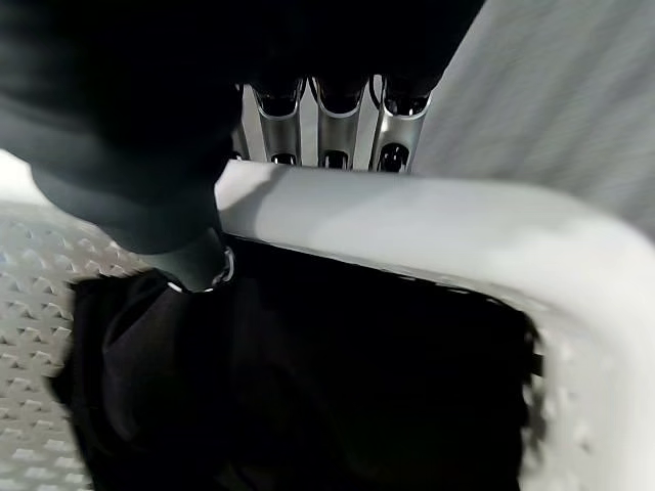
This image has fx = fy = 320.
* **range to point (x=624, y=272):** 7.9 cm
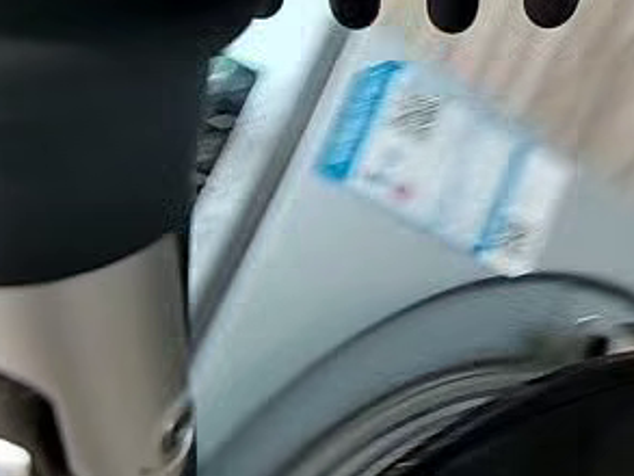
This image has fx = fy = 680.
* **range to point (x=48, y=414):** 7.5 cm
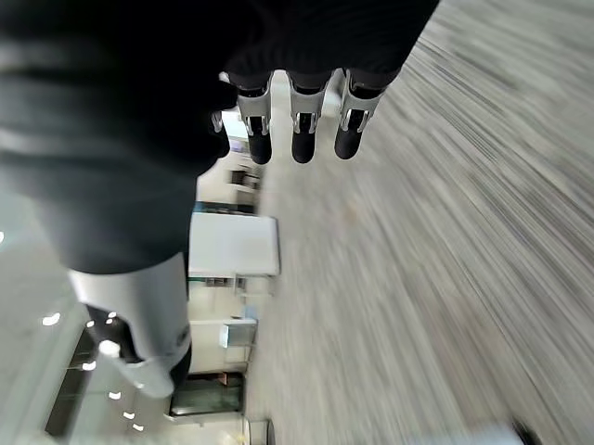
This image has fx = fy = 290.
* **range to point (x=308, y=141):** 17.5 cm
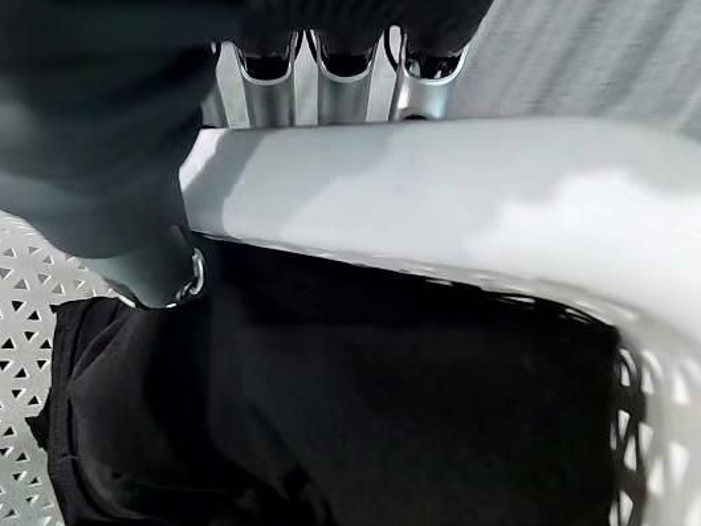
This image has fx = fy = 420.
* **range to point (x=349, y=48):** 8.3 cm
